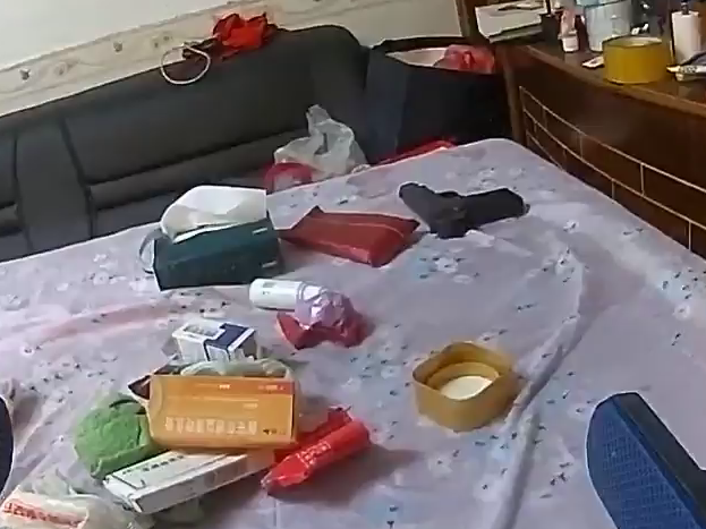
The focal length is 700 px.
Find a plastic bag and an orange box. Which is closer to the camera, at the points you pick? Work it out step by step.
Plastic bag: at (328, 150), depth ≈ 170.2 cm
Orange box: at (189, 410), depth ≈ 47.5 cm
Compare the depths: 47.5 < 170.2
Answer: orange box
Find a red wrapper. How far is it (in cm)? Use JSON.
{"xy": [341, 436], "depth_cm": 45.0}
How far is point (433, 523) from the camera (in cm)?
40.2
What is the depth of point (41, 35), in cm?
196.3
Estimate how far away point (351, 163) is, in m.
1.666
